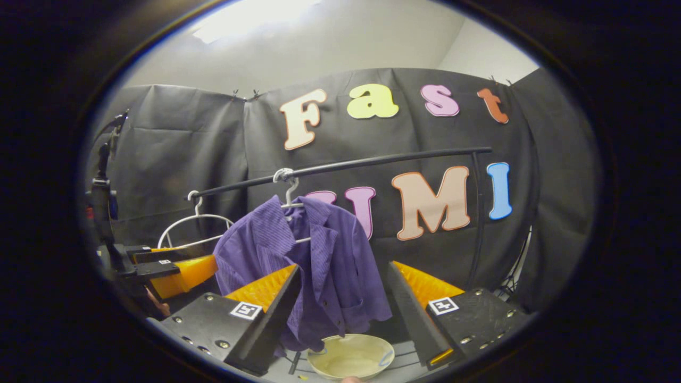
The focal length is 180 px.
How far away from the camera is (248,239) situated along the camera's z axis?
301 mm

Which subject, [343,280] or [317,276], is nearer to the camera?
[317,276]

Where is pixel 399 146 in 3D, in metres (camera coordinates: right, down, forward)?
(0.240, -0.232, 0.657)

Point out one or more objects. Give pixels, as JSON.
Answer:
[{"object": "pale round hamper", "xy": [351, 361]}, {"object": "white hanger", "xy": [290, 194]}, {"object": "pale ceiling", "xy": [330, 48]}]

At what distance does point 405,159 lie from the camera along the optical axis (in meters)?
0.35

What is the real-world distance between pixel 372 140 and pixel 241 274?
0.70 metres

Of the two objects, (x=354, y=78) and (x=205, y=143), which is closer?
(x=205, y=143)

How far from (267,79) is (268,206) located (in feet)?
3.78

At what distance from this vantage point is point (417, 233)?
0.64 metres

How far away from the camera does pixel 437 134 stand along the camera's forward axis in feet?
2.05

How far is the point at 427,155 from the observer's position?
33.8cm

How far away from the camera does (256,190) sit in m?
0.75

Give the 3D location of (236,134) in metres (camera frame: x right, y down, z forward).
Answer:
(-0.568, -0.375, 0.737)

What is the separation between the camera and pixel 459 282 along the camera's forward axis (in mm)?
579

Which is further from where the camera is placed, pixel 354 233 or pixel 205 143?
pixel 205 143

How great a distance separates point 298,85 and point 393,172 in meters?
0.78

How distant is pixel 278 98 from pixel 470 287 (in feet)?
4.24

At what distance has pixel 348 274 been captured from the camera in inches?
16.65
